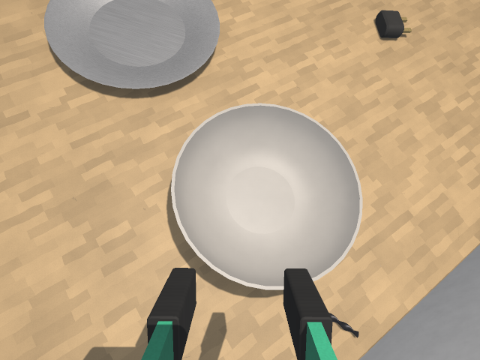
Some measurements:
How far off is the plate near <133, 39> from the hand's fingertips?
366 millimeters

To point the jaws dead-on at the bowl near <266, 195>, how much should they move horizontally and vertically in the end effector's frame?
right: 30 millimeters, up: 2 millimeters

Operator check: the spot at pixel <86, 132> left or right of TCP?
left

What's the left-right and up-down distance between where the gripper is pointing and the spot at pixel <401, 115>?
right: 226 millimeters, up: 97 millimeters

Give the along-axis distance from the fingertip plane to the bowl near <266, 195>.
199 millimeters

Moving forward 200 millimeters along where it's aimed, does the hand stay short of the spot at pixel <401, 115>? (Y/N)
Y

